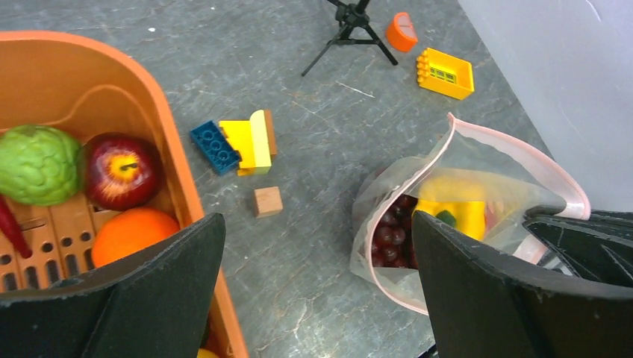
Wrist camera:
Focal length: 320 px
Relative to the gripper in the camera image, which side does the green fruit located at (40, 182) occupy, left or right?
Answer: left
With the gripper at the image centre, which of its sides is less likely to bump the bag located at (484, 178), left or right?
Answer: left
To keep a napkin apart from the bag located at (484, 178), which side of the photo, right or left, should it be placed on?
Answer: left
